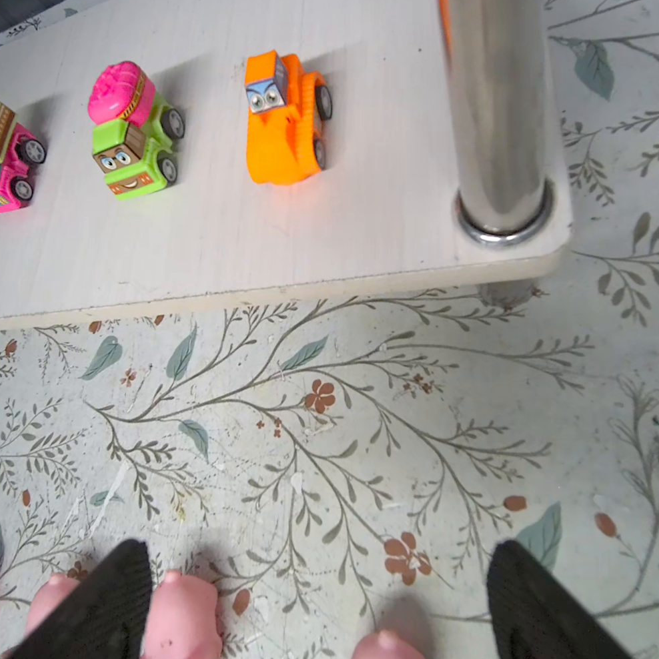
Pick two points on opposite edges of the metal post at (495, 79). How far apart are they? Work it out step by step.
True span ≈ 1.9 cm
Edges: (449, 83), (544, 75)
Span in the image = √((544 − 449)² + (83 − 75)²) = 95 px
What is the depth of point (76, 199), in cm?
23.5
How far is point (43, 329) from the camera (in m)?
0.312
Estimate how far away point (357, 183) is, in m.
0.172
